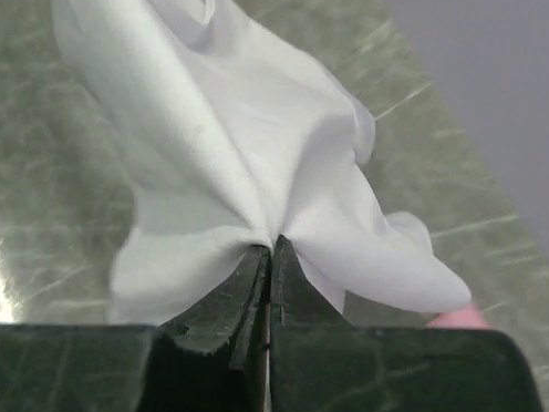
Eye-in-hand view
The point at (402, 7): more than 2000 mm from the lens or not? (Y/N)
N
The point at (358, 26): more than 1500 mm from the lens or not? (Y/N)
N
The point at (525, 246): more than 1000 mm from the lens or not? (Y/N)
N
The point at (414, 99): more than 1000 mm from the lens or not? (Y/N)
N
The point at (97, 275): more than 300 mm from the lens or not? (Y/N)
Y
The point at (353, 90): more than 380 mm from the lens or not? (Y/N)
Y
